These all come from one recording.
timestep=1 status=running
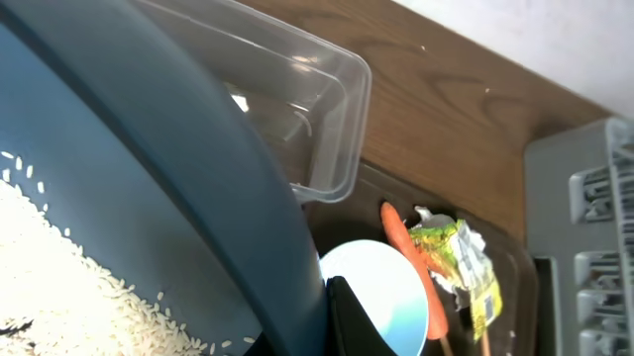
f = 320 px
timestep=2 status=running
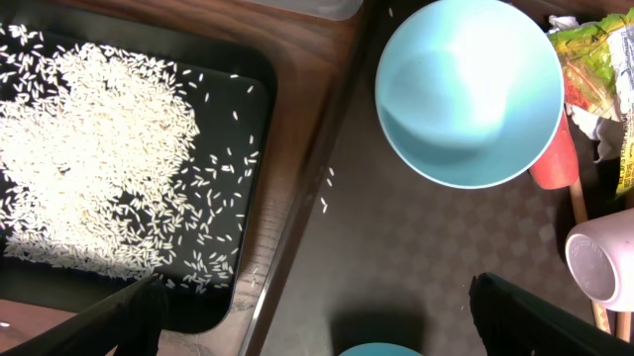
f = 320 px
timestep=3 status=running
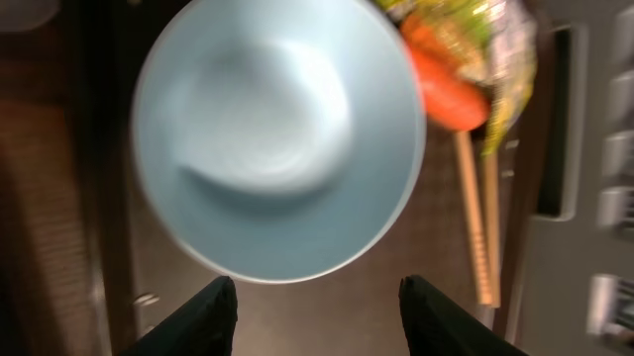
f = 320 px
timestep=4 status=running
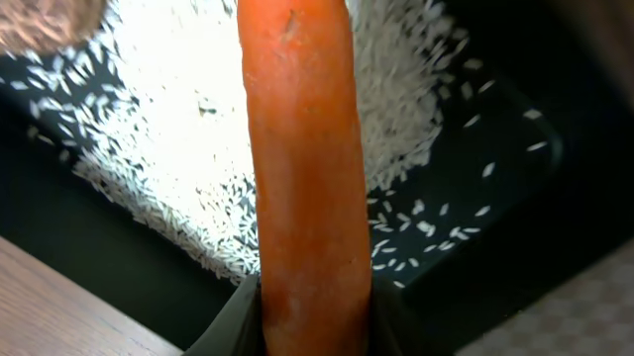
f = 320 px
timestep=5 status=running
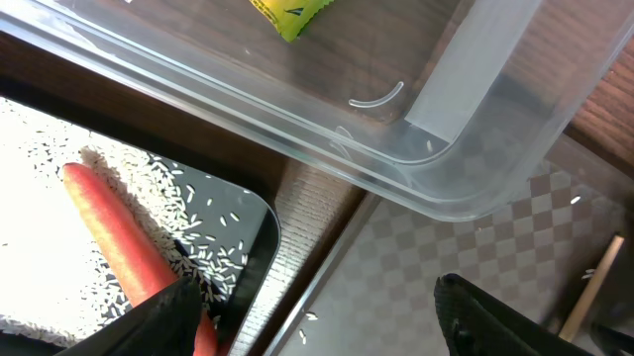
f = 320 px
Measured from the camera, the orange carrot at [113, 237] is 17 centimetres away.
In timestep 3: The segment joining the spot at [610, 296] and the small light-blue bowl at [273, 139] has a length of 29 centimetres.
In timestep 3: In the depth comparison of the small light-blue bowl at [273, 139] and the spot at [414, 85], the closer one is the spot at [414, 85].
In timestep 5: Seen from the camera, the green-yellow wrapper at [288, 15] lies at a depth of 15 centimetres.
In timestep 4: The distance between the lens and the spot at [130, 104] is 14 centimetres.
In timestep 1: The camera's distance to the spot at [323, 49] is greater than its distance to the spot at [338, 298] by 19 centimetres.
